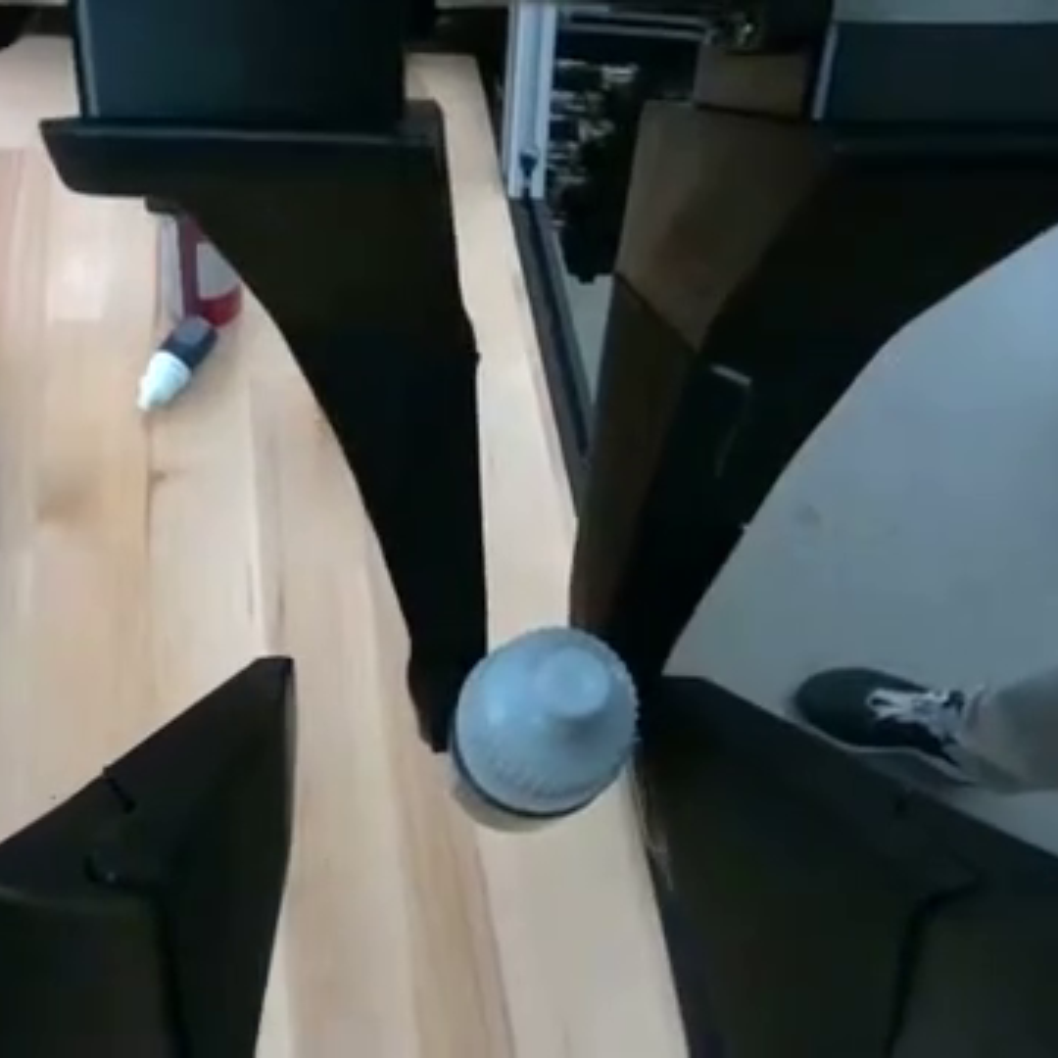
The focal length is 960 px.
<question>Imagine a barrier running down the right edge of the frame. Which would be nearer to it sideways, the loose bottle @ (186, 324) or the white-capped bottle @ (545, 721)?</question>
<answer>the white-capped bottle</answer>
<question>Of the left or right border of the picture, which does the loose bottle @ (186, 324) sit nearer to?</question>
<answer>left</answer>
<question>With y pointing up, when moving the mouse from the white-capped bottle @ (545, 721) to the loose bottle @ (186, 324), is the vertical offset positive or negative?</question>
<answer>positive</answer>
